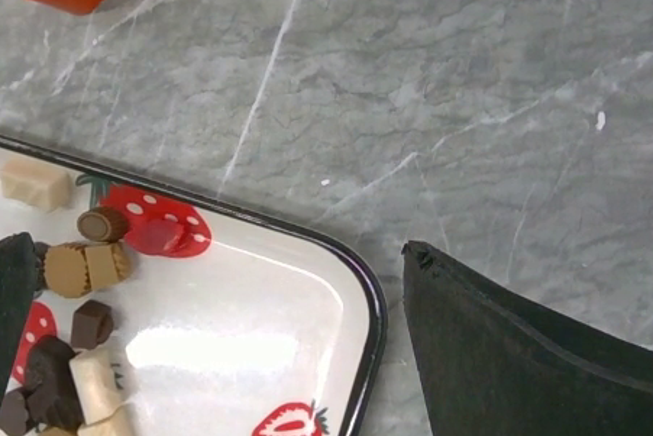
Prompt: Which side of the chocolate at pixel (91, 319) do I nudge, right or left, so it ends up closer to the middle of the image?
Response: left

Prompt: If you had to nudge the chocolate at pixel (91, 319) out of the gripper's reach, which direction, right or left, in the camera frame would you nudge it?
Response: left

